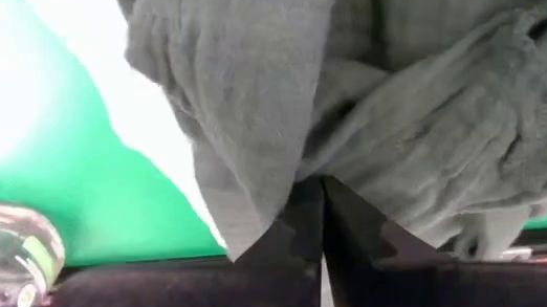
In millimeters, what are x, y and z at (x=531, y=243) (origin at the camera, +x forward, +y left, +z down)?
(271, -211, 74)

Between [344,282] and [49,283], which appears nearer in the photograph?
[344,282]

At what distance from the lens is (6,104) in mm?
200

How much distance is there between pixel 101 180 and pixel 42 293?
9.1 centimetres

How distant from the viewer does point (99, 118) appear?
0.21m

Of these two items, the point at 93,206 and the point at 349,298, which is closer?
the point at 349,298

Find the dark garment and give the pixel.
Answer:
(316,167)

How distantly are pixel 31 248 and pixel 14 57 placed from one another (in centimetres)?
13.0

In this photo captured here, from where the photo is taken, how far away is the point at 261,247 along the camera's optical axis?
6.4 centimetres

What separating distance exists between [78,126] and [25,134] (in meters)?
0.03

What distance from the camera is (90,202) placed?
0.25 meters

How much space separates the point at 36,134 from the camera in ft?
0.70

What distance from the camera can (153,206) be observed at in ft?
0.83

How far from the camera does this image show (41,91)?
0.646 ft

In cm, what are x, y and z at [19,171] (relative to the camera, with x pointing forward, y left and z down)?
(22.9, 16.8, 1.2)

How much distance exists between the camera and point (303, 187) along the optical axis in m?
0.10

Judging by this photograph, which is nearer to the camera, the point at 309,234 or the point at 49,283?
the point at 309,234

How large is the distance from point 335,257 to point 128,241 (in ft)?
0.76
